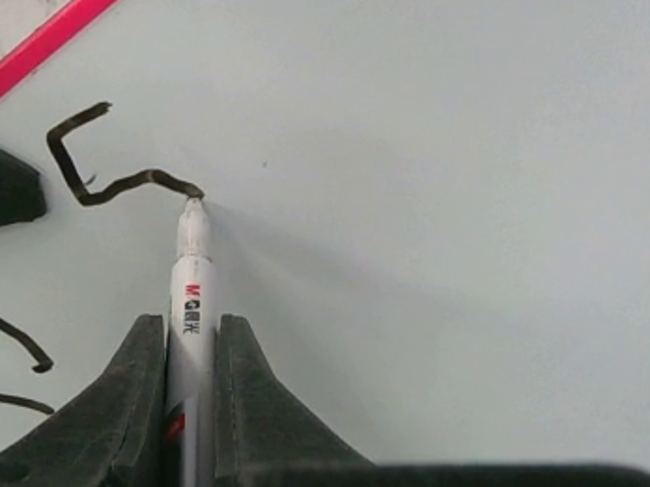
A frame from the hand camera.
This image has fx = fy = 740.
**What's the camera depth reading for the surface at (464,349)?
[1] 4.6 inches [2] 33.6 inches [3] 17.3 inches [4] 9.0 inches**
[4]

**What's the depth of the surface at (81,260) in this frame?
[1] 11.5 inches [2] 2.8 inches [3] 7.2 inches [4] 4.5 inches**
[3]

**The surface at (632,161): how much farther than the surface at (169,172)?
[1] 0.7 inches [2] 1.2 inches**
[2]

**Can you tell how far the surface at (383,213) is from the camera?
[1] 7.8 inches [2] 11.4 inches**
[1]

